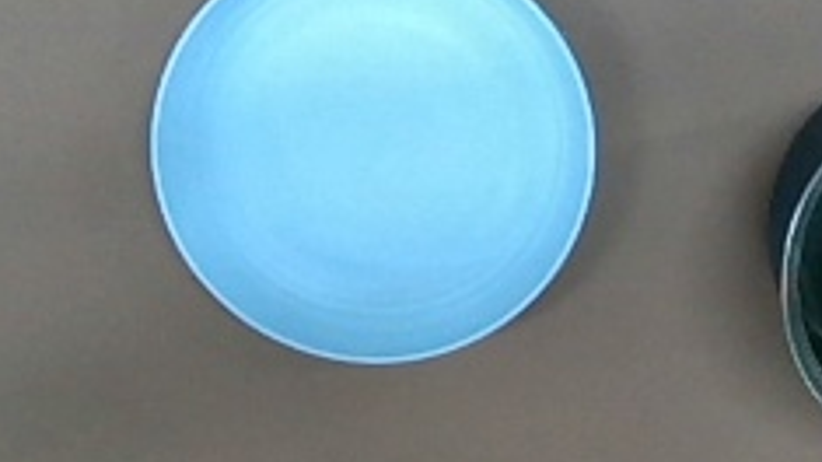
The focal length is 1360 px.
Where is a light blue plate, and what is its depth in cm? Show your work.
Location: (372, 120)
Endpoints: (152, 148), (592, 148)
Size in the image = 592 - 152 = 440 px
Actual size ≈ 20.0 cm
Distance from the camera = focal length × actual size / size in the image = 1360 × 20.0 / 440 = 61.8 cm
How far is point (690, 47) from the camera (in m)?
0.629
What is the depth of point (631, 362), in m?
0.655
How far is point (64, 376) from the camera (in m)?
0.660
